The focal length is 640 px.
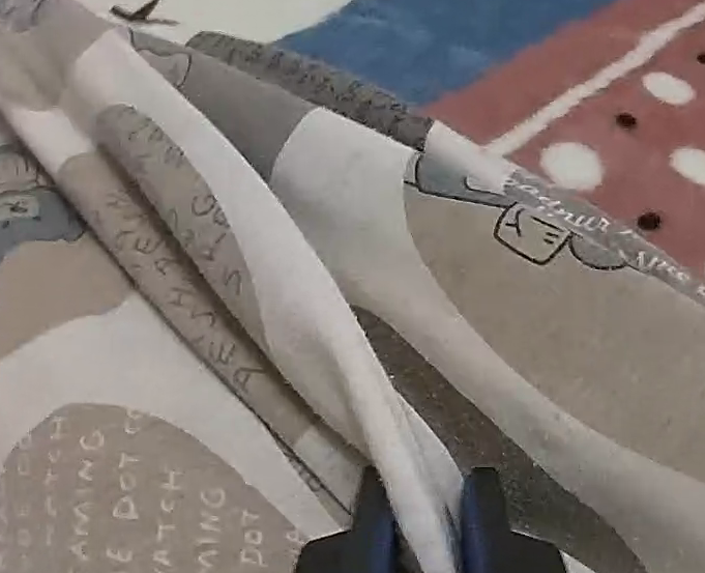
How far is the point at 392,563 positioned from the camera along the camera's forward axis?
9.6cm

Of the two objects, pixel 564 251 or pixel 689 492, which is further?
pixel 564 251

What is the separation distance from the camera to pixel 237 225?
14.1 cm

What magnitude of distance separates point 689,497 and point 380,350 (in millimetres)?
67

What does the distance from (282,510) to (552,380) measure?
57 millimetres

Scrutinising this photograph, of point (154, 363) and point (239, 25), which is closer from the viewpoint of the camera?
point (154, 363)

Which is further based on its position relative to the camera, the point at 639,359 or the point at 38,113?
the point at 38,113

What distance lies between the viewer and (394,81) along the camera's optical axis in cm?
21.3

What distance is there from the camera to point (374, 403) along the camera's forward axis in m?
0.115

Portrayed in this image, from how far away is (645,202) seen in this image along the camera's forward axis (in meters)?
0.167

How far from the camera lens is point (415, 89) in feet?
0.685

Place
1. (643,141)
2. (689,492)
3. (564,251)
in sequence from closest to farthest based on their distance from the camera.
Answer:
(689,492), (564,251), (643,141)

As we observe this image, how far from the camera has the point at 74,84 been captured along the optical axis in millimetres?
193

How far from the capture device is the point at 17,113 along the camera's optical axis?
0.206 metres

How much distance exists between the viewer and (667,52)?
0.695 feet

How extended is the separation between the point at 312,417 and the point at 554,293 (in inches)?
2.15

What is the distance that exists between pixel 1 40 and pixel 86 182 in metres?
0.111

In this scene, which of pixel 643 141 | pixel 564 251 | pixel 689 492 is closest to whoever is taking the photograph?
pixel 689 492

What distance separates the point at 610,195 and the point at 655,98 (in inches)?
2.13

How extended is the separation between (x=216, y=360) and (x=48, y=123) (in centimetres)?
11.8

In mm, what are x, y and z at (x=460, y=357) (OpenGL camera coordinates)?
(21, -14, -121)

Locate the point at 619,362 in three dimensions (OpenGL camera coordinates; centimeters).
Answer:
(4.9, -1.4, -10.9)

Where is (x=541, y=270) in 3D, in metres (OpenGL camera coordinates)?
(0.037, 0.003, -0.121)
